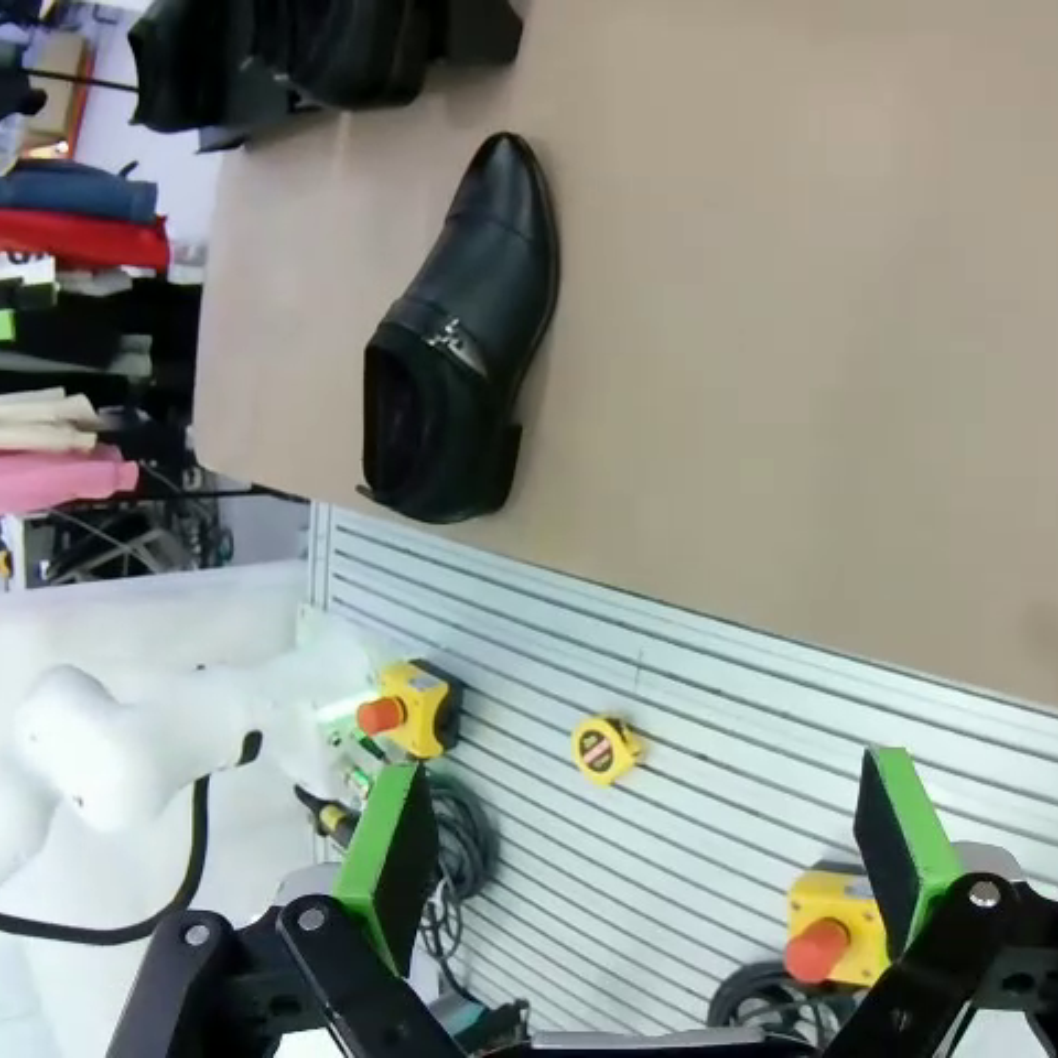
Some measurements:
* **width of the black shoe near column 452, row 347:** 10 centimeters
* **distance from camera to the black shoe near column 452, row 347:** 49 centimeters
